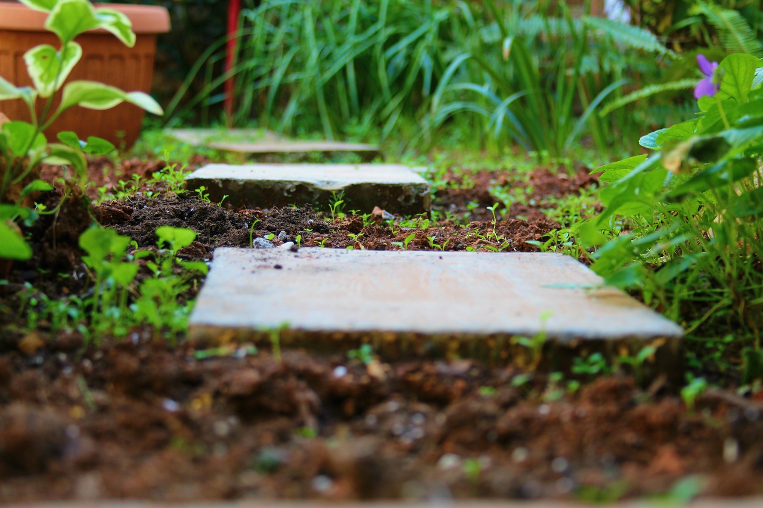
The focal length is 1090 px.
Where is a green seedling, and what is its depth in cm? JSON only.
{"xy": [225, 352], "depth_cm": 81.8}
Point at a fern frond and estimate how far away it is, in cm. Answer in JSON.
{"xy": [647, 94], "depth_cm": 176.7}
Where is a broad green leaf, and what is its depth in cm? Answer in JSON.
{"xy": [103, 97], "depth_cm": 89.7}
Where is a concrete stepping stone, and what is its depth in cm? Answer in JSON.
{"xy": [430, 305], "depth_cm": 87.7}
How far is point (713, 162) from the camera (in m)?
0.876
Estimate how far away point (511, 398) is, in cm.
79.5
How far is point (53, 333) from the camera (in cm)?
85.6
